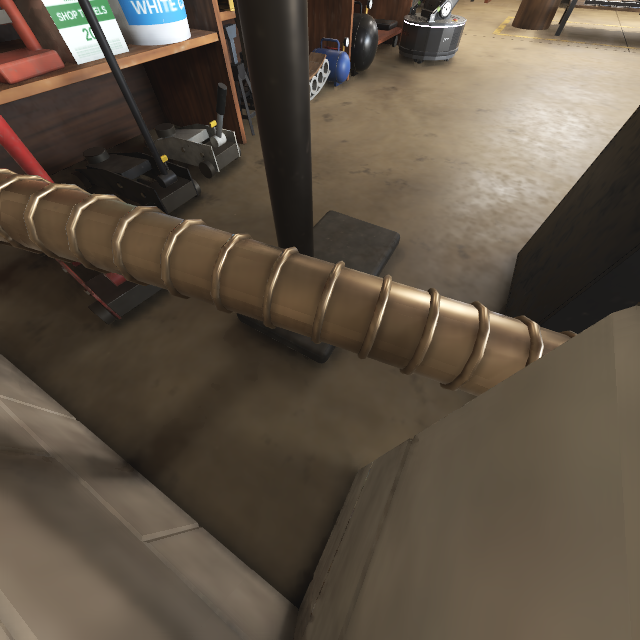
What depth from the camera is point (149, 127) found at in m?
1.527

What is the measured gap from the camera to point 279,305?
0.276 m

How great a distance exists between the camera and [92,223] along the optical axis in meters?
0.298

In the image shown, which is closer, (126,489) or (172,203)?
(126,489)

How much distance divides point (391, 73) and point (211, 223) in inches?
87.94

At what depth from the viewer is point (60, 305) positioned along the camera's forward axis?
81.7cm

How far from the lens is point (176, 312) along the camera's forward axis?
80.2 centimetres

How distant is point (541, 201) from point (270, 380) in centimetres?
135.9

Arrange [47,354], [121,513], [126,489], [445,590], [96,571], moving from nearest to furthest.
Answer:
1. [445,590]
2. [96,571]
3. [121,513]
4. [126,489]
5. [47,354]

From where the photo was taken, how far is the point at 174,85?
1.377 meters

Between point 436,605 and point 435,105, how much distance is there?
2387 millimetres

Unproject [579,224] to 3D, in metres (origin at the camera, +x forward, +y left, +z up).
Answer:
(0.598, -0.596, 0.219)

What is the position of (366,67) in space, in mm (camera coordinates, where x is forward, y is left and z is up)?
(2062, -369, 2002)

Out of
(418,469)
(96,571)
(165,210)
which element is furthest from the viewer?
(165,210)

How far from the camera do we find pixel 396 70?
2.195 metres

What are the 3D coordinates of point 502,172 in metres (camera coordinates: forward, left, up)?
(1.266, -0.888, 0.718)

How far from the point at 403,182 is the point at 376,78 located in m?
1.548

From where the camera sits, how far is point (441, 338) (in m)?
0.248

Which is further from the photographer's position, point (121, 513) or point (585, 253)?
point (585, 253)

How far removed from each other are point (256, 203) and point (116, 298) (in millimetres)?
666

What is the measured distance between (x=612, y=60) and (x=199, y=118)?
3.663 meters

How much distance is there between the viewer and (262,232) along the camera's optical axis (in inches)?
39.94

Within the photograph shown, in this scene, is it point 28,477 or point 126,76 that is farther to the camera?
point 126,76
